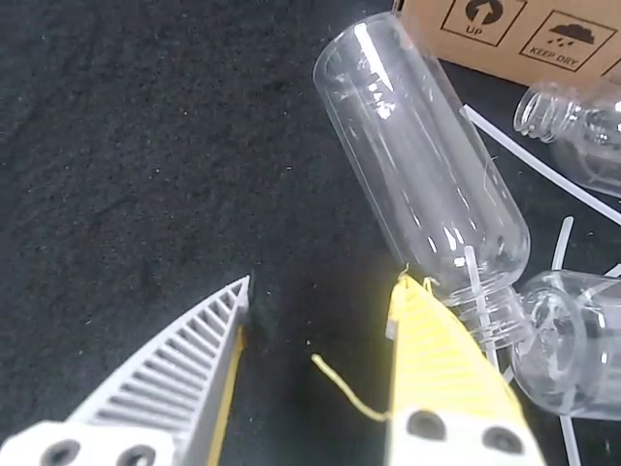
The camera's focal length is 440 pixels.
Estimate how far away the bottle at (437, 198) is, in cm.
14.2
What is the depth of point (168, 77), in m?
0.188
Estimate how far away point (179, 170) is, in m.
0.174
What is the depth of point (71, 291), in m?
0.158
